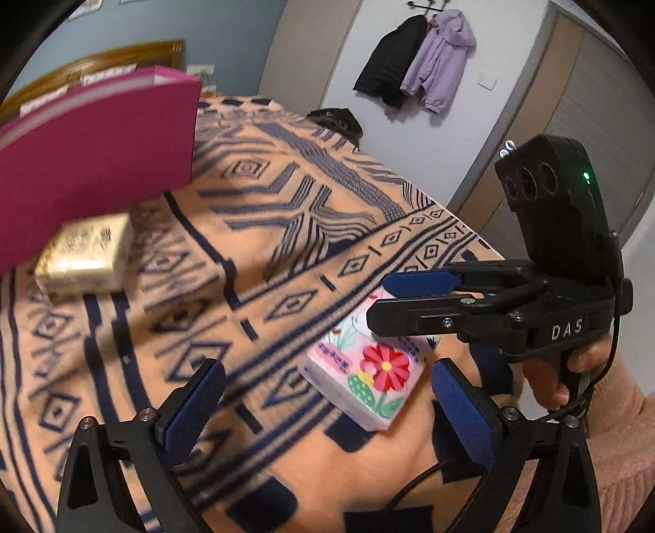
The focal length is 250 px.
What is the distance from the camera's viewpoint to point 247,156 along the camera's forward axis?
26.9cm

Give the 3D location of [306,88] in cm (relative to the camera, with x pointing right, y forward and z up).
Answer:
(-18.1, 148.4, 154.3)

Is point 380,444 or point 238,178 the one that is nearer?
point 380,444

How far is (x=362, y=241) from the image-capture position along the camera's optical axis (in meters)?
0.23

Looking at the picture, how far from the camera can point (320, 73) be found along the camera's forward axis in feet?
4.41

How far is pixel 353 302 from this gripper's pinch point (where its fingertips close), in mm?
58

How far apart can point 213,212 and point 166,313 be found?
105 mm

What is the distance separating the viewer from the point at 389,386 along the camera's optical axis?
11.4 centimetres

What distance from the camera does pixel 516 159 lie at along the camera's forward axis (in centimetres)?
9.9

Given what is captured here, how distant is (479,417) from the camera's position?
67 mm

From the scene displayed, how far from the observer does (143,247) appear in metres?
0.15

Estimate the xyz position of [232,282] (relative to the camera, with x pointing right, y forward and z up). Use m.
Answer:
(-0.063, 0.156, 0.005)

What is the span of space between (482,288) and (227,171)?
26.5 cm

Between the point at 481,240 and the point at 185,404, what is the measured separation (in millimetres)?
401

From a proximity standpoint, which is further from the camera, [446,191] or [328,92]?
[328,92]

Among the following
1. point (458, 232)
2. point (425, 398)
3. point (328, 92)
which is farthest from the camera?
point (328, 92)

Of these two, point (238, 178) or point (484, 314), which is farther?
point (238, 178)

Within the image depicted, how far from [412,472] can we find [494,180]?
1397 millimetres

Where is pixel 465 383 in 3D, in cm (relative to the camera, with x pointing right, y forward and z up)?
(5.4, 8.5, -3.7)

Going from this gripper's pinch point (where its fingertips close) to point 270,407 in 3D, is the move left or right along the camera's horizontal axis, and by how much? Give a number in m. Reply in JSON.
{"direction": "left", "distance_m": 0.029}

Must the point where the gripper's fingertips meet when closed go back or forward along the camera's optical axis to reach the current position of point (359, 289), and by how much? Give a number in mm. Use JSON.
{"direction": "forward", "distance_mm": 58}

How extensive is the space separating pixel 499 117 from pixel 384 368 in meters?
1.41

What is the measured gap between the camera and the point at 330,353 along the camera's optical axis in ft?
0.39

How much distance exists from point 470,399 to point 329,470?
7.5 centimetres

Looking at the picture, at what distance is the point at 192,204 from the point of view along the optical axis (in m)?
0.19

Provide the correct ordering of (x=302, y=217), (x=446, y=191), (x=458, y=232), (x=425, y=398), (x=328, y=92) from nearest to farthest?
(x=425, y=398) → (x=302, y=217) → (x=458, y=232) → (x=446, y=191) → (x=328, y=92)

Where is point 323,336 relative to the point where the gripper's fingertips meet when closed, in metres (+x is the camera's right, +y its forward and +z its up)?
(-0.004, 0.023, 0.006)
